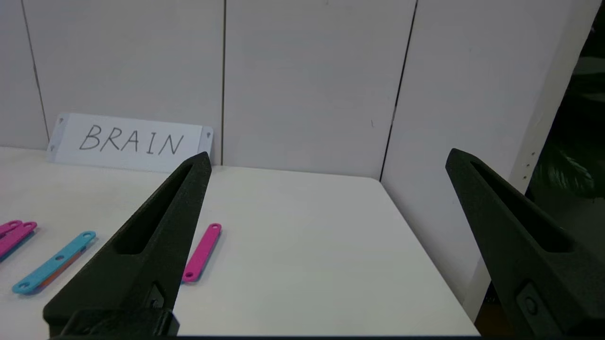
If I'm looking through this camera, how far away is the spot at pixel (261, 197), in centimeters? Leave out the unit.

61.3

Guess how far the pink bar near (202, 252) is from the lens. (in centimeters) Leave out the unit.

41.3

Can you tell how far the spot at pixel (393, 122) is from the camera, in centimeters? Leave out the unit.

72.3

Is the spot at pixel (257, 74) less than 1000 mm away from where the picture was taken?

yes

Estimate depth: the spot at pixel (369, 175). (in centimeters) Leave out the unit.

77.3

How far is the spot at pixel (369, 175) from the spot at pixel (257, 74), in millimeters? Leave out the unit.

360

